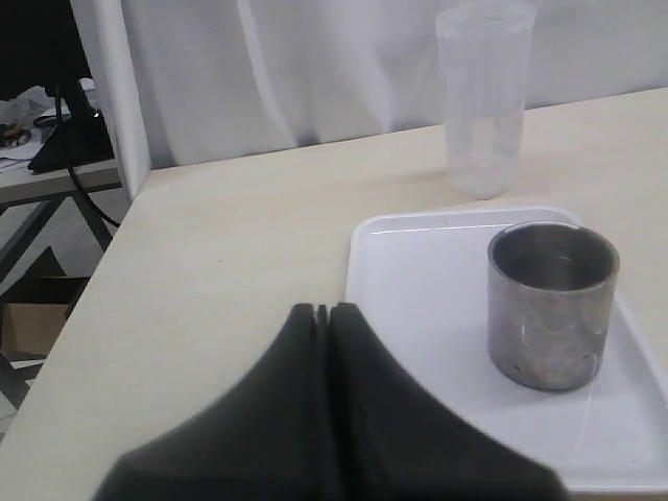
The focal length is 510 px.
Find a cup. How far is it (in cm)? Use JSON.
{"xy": [553, 270], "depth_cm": 32.5}
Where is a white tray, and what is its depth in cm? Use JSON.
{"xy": [419, 265], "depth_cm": 43.0}
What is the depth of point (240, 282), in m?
0.45
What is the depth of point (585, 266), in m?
0.31
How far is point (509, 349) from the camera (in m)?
0.31
